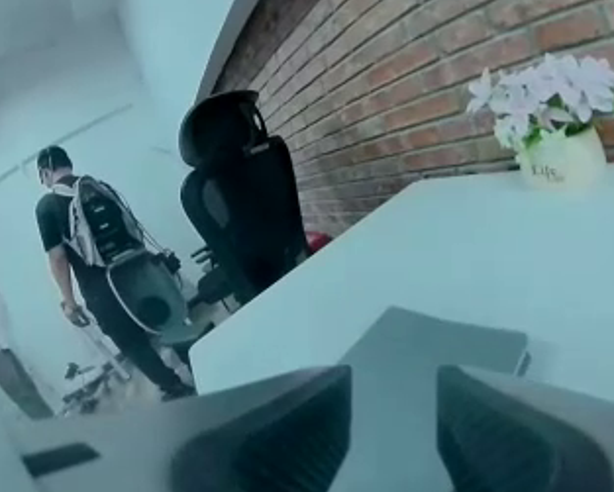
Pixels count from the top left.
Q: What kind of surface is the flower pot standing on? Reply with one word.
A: Table
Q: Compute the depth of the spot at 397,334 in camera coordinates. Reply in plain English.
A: Roughly 256 mm.
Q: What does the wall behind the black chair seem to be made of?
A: Reddish-brown bricks
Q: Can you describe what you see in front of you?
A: A pale table holds a flat grey book-like object and a pot of light flowers, with a black chair beside it and a person wearing a backpack walking nearby.
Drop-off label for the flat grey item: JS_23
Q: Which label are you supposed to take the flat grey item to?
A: The flat grey item should go to JS_23.
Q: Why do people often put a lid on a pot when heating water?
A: A lid traps heat and steam, so the water boils faster.
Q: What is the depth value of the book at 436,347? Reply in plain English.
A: 215 mm, roughly.
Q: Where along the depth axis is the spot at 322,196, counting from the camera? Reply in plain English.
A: That's 1261 mm.
